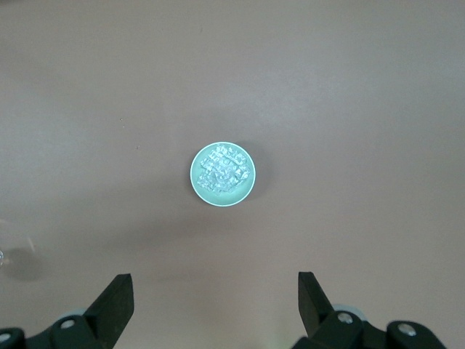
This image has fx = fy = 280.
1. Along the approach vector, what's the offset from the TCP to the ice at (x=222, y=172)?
44.2 centimeters forward.
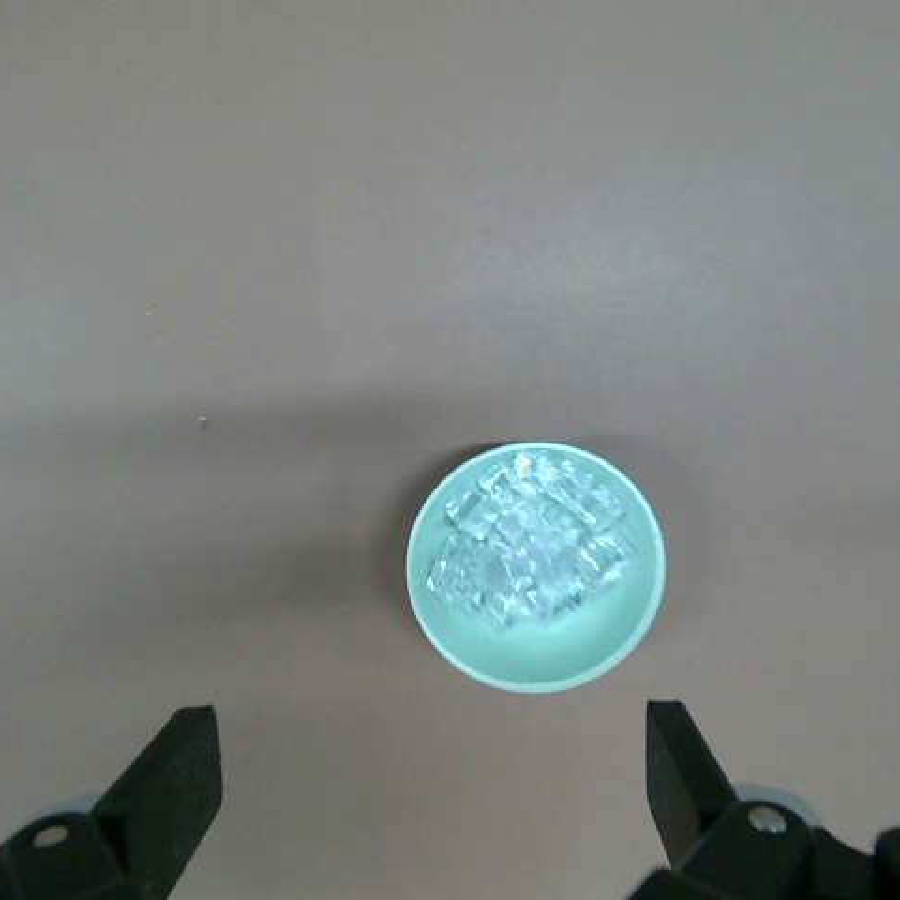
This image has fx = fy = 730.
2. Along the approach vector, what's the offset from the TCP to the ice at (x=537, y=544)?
23.3 centimeters forward.
